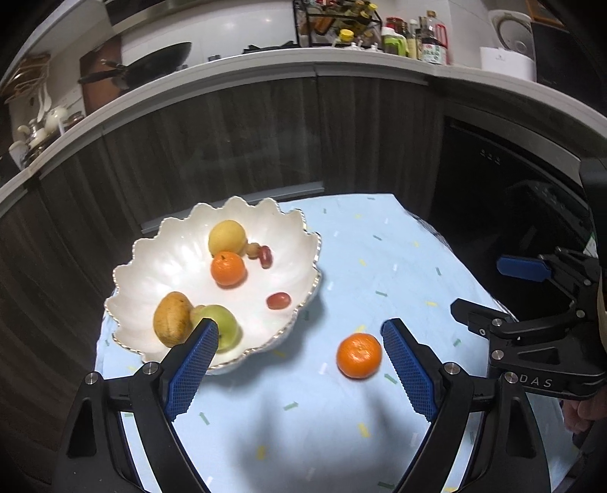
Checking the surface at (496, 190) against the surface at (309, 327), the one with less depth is the surface at (309, 327).
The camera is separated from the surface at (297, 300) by 25.2 cm.
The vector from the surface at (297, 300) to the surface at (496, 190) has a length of 58.8 cm.
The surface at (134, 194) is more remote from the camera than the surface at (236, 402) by 33.7 cm.
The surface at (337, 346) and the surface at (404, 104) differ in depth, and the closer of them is the surface at (337, 346).
